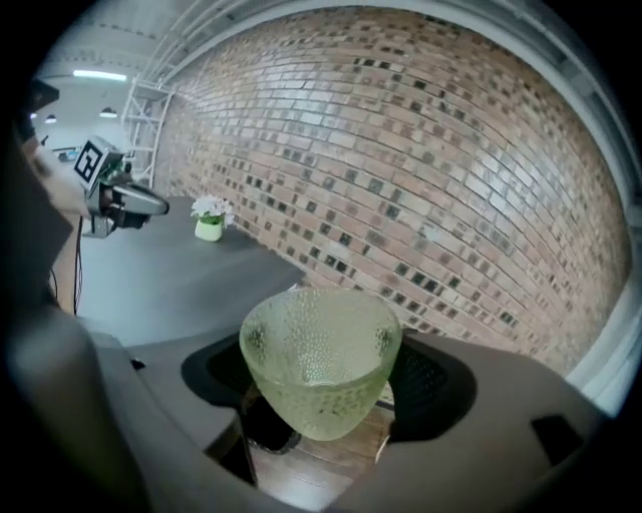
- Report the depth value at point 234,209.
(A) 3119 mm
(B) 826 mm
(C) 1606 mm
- B
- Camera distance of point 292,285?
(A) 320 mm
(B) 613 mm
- B
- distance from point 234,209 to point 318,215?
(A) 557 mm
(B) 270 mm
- A
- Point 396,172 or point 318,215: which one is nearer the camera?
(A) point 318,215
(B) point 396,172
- B
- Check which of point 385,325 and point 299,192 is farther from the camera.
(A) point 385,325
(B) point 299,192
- B
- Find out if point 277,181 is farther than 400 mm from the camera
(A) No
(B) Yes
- B
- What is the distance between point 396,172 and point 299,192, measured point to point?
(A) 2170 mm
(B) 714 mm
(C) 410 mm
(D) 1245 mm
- C
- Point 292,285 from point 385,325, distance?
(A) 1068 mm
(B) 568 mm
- B
